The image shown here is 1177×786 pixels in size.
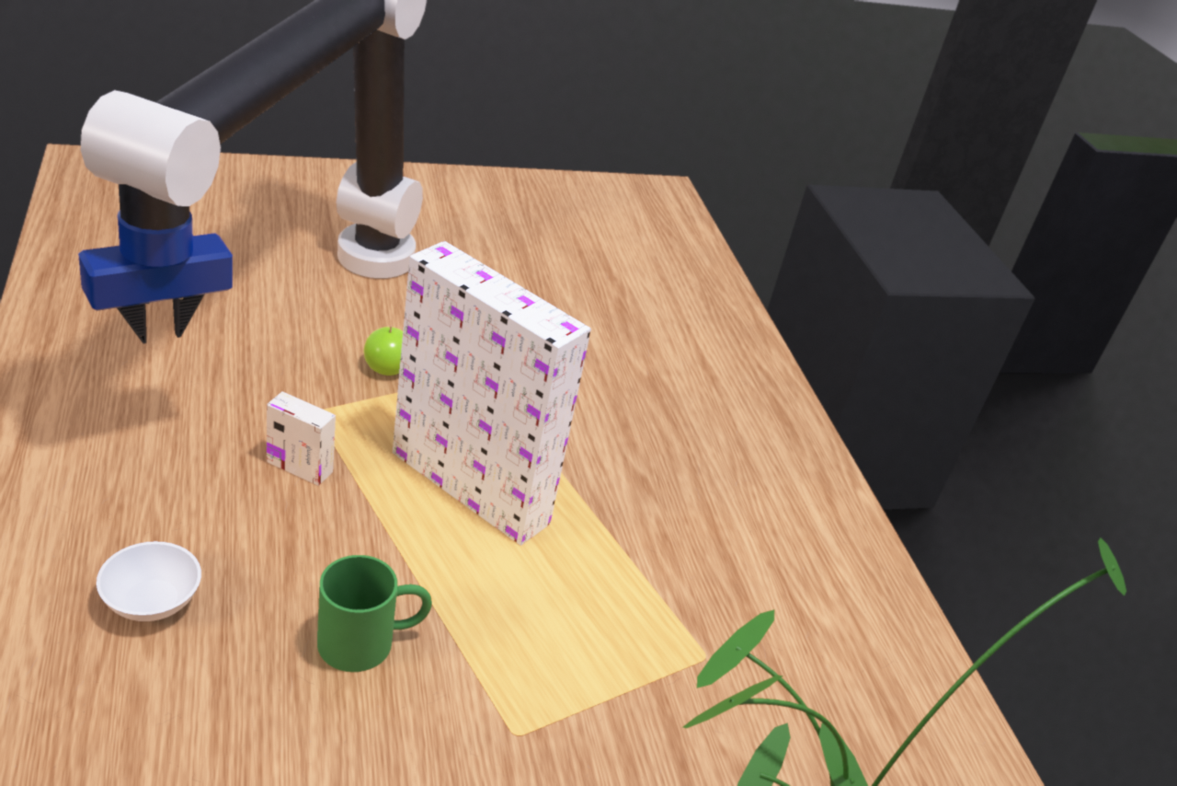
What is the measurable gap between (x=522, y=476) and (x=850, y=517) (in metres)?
0.443

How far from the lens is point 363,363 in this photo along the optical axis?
1501 millimetres

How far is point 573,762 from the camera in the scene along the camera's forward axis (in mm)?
1077

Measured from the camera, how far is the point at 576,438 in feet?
4.768

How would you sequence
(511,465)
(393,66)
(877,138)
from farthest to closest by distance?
(877,138) → (393,66) → (511,465)

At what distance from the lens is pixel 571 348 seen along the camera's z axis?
1.143 metres

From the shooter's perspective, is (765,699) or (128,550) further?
(128,550)

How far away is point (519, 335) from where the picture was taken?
1.148 meters

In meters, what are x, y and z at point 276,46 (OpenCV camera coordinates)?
(-0.332, -0.368, 1.221)

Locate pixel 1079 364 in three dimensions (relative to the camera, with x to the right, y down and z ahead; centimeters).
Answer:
(144.5, -8.3, 338.1)

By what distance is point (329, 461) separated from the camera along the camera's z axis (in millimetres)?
1310

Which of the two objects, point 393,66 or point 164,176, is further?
point 393,66

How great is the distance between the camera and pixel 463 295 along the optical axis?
1.177m

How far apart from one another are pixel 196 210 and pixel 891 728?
4.006ft

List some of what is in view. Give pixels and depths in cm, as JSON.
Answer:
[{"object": "mug", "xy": [364, 629], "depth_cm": 108.0}, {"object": "bowl", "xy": [149, 581], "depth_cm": 115.5}]

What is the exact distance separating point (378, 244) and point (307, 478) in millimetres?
461

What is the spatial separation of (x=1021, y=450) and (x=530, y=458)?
7.214 feet

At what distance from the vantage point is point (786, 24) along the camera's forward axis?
5.476 meters
